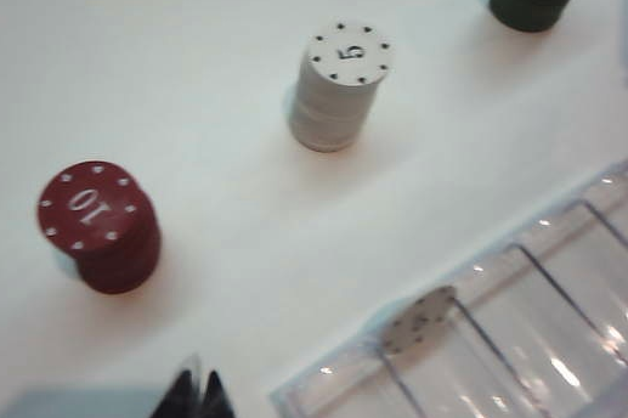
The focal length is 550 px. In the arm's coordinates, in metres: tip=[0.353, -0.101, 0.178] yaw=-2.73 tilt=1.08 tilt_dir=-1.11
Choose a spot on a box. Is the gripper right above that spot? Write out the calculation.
Box: at (314, 404)
Spot straight below the gripper: below the picture
Offset right in the picture ≈ 0.025 m
Offset up in the picture ≈ 0.024 m
Picture right, in the arm's axes = (cos(yaw), sin(yaw)) = (cos(-2.73), sin(-2.73)) = (-0.916, -0.400)
Picture up, in the arm's axes = (-sin(yaw), cos(yaw)) = (0.400, -0.916)
Move = offset right * picture right + offset up * picture up = 0.025 * (-0.916, -0.400) + 0.024 * (0.400, -0.916) = (-0.013, -0.032) m
Target = tip + move = (0.353, -0.101) + (-0.013, -0.032) = (0.340, -0.133) m
Length of the move = sqrt((-0.013)^2 + (-0.032)^2) = 0.035 m
Lined up (within 0.02 m)? 0.035 >= 0.02, so no
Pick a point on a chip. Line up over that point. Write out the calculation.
Chip: at (419, 321)
Spot straight below the gripper: below the picture
Offset right in the picture ≈ 0.068 m
Offset up in the picture ≈ 0.052 m
Picture right, in the arm's axes = (cos(yaw), sin(yaw)) = (cos(-2.73), sin(-2.73)) = (-0.916, -0.400)
Picture up, in the arm's axes = (-sin(yaw), cos(yaw)) = (0.400, -0.916)
Move = offset right * picture right + offset up * picture up = 0.068 * (-0.916, -0.400) + 0.052 * (0.400, -0.916) = (-0.041, -0.075) m
Target = tip + move = (0.353, -0.101) + (-0.041, -0.075) = (0.312, -0.176) m
Length of the move = sqrt((-0.041)^2 + (-0.075)^2) = 0.085 m
Lined up before moving (within 0.02 m)? 0.085 >= 0.02, so no
